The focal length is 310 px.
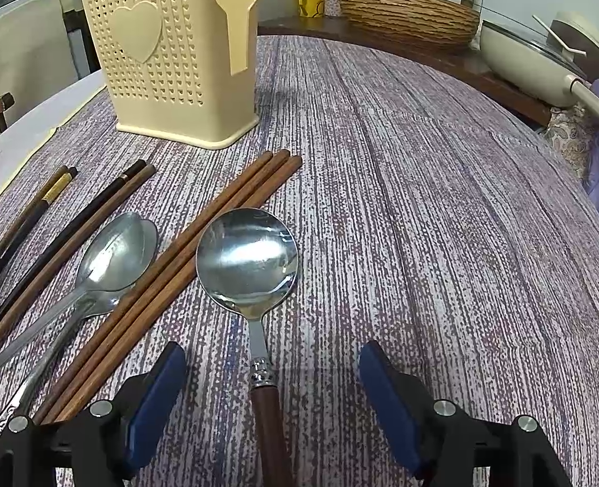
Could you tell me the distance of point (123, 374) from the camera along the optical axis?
107 mm

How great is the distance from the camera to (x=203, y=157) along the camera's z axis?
212mm

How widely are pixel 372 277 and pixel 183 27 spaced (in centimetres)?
18.5

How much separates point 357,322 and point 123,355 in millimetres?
103

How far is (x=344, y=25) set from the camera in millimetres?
719

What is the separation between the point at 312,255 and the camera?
6.17 inches

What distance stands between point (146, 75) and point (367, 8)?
0.625 meters

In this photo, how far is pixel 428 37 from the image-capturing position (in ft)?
1.826

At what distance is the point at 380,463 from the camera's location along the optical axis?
9.2 cm

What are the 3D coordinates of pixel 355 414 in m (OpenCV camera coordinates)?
(0.023, 0.065, 0.105)

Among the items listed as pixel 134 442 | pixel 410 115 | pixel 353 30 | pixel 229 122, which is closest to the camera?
pixel 134 442

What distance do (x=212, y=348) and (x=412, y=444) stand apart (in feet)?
0.289

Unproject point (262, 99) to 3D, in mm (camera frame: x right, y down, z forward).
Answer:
(-34, -143, 285)

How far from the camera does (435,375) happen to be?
117 millimetres

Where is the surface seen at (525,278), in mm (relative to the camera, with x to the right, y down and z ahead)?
(142, 18, 156)

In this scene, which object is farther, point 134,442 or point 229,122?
point 229,122

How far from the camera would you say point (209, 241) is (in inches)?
5.26

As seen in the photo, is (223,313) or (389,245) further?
(389,245)

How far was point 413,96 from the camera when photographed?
32.7 cm

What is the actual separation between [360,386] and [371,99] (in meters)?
0.289

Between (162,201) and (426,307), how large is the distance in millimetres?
161

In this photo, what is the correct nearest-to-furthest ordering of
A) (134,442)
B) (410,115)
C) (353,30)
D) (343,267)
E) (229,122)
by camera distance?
(134,442)
(343,267)
(229,122)
(410,115)
(353,30)

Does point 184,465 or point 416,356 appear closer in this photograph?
point 184,465
